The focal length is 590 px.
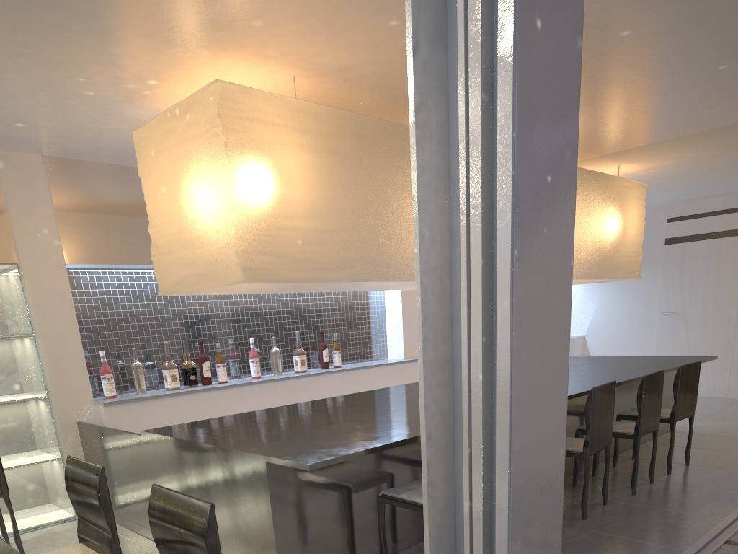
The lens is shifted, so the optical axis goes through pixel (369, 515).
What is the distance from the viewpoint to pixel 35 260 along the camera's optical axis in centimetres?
200

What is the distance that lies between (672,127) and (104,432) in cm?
227

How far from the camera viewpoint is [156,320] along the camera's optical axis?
2446 mm

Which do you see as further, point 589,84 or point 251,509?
point 589,84

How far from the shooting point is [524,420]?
0.80m

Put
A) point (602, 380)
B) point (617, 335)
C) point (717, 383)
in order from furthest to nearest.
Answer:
point (617, 335)
point (717, 383)
point (602, 380)

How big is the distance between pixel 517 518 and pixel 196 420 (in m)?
1.88

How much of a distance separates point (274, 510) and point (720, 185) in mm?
3406

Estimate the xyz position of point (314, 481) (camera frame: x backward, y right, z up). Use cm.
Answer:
(-145, -13, 8)

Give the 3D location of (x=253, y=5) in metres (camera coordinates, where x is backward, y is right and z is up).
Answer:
(-1.13, -0.22, 0.97)

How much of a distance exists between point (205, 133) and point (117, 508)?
1253 mm

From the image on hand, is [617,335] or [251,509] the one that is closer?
[251,509]

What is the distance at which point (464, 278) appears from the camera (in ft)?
2.53

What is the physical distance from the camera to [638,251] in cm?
283

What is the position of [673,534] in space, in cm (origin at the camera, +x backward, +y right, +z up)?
(-172, 89, -5)

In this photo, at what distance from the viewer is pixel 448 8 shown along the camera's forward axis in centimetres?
76

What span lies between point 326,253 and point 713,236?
333 cm

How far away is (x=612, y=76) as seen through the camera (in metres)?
1.60

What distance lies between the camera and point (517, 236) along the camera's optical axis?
2.33 ft

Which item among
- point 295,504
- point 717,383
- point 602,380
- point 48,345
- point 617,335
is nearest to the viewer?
point 295,504

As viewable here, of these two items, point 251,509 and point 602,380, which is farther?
point 602,380

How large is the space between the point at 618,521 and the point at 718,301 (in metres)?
2.82

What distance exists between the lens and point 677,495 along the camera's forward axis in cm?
206
